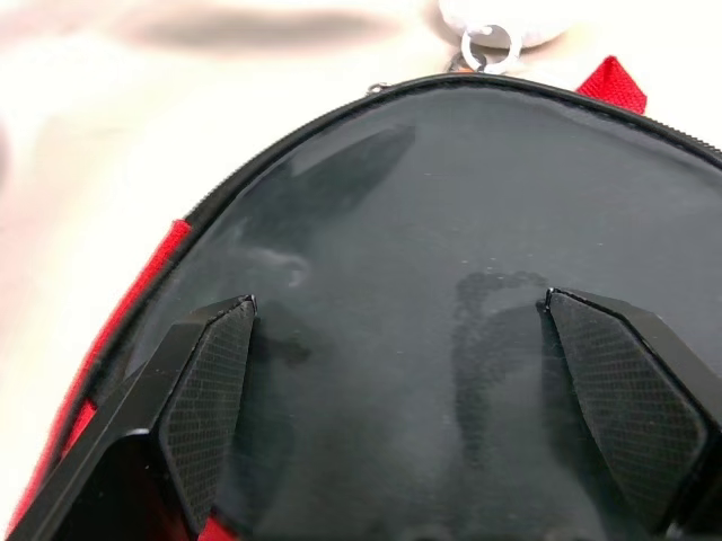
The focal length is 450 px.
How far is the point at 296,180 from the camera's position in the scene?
12.0 cm

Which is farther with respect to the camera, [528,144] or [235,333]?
[528,144]

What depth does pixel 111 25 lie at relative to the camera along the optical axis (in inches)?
7.77

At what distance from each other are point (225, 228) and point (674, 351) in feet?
0.315

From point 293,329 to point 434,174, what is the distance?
55mm

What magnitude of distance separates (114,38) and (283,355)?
176 millimetres

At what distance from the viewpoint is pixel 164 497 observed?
0.202ft

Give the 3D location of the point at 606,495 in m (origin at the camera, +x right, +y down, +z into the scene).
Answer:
(0.047, 0.042, 0.082)

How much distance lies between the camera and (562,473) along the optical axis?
85mm

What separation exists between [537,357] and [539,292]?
0.63 inches

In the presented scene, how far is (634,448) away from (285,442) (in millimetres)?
63

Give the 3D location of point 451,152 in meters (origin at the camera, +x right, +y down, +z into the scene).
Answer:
(0.026, -0.032, 0.122)

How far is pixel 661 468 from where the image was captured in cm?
6.3

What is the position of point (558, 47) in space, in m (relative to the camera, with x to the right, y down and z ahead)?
(0.074, -0.081, 0.161)

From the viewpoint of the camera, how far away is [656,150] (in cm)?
11.7

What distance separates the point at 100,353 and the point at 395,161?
8.5cm

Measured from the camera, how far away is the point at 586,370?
84mm

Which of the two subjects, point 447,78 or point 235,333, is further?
point 447,78

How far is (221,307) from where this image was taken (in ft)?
0.289

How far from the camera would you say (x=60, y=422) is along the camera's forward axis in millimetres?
92

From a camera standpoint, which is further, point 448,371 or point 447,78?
point 447,78
